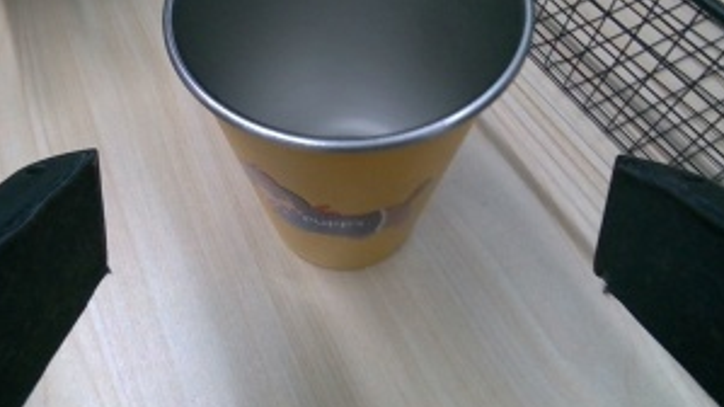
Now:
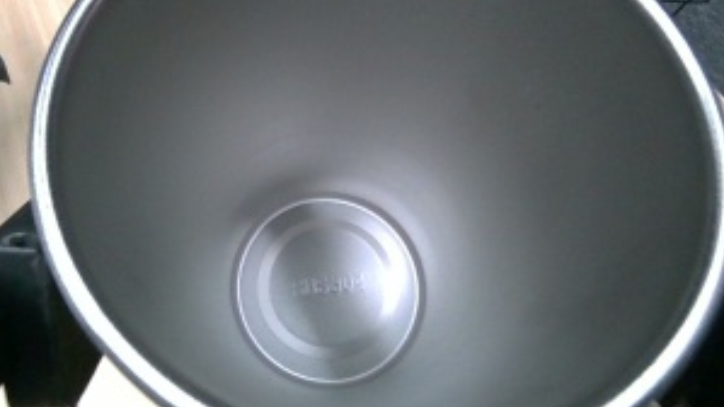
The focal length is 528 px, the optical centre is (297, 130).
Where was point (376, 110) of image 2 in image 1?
out of view
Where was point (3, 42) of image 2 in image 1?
out of view
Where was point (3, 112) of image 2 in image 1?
out of view
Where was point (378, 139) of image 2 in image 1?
out of view
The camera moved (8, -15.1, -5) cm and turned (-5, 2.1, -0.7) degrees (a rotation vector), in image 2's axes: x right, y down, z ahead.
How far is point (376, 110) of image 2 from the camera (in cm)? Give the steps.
Same point in image 1: out of view, so can't triangulate
Depth by eye ≈ 11.4 cm
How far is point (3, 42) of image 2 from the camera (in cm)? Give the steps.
Same point in image 1: out of view, so can't triangulate
Depth by eye ≈ 39.3 cm
